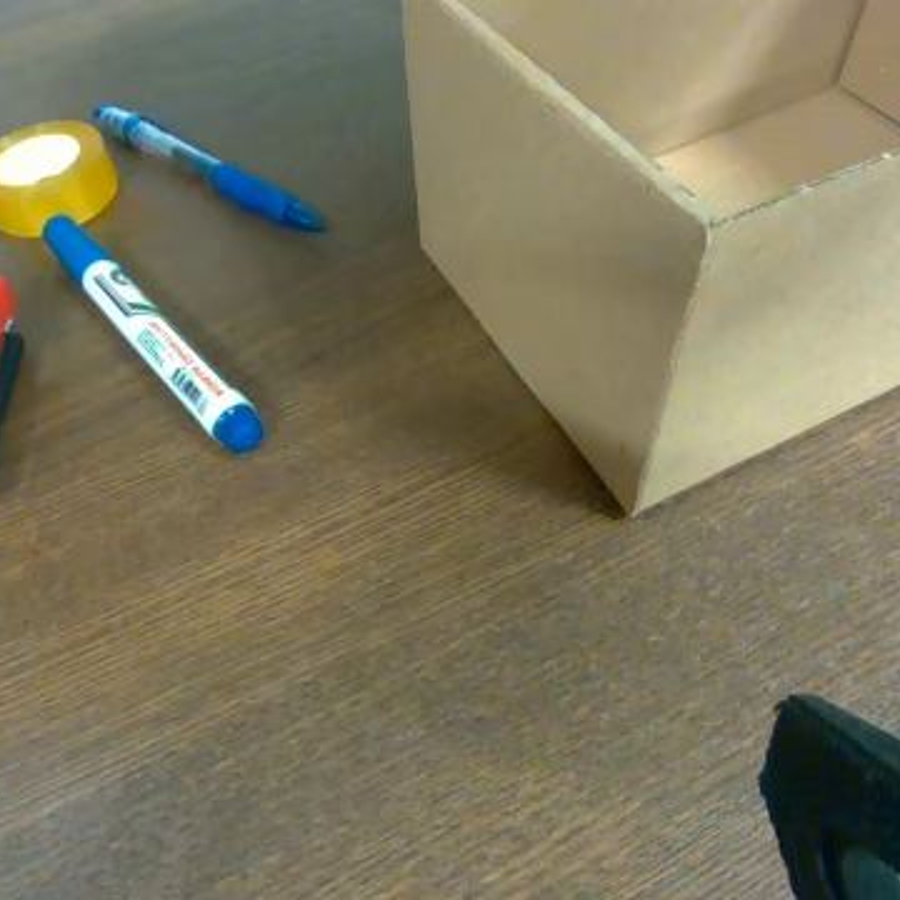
hmm, the blue marker located at [151, 333]... left of my hand or right? Answer: left
Tool tip moves 8.9 cm along its heading. Still short of the blue marker located at [151, 333] afterwards? Write 1 for yes and 0 for no. Answer: 1
vertical gripper-frame offset to the blue pen located at [208, 168]? Answer in cm. Answer: Just 3.1 cm up.
